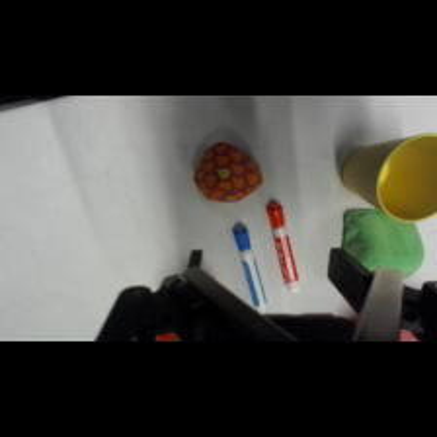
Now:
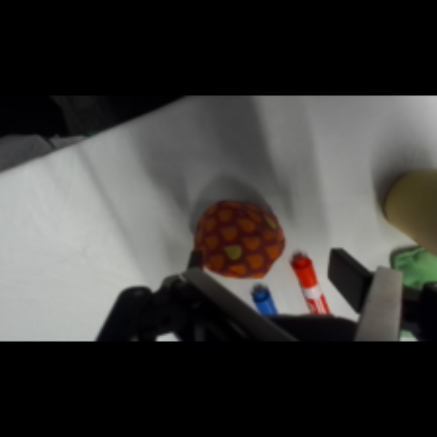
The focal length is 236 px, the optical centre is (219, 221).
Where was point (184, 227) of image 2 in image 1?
[187, 164]
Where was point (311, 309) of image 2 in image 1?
[277, 246]
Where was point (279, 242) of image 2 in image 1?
[258, 176]
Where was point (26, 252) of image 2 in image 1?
[60, 165]
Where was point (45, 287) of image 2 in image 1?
[69, 198]
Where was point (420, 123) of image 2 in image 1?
[372, 111]
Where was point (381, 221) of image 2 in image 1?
[338, 184]
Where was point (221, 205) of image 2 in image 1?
[218, 144]
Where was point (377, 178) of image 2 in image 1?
[338, 149]
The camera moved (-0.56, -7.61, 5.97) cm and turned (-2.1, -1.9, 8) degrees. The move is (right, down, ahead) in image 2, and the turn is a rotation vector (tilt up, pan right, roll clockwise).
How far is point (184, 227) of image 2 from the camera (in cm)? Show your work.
Same point in image 1: (187, 164)
Lens distortion: small
With the camera's turn undone = (187, 164) rotated by (2.1, 1.9, -8) degrees = (186, 160)
Shift in y = 160 - 227 = -67 px
Pixels from centre = 160 - 221 = -61 px
Depth = (focal length * move down - pixels from centre * move ahead) / shift = (236 * (-7.61) - (-61) * 5.97) / (-67) = (-1795.96 - (-364.17)) / (-67) = -1431.79 / (-67) = 21.4 cm
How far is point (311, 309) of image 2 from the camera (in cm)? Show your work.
Same point in image 1: (277, 246)
Lens distortion: small
With the camera's turn undone = (277, 246) rotated by (2.1, 1.9, -8) degrees = (288, 229)
Shift in y = 229 - 309 = -80 px
Pixels from centre = 229 - 221 = 8 px
Depth = (focal length * move down - pixels from centre * move ahead) / shift = (236 * (-7.61) - 8 * 5.97) / (-80) = (-1795.96 - 47.76) / (-80) = -1843.72 / (-80) = 23.0 cm
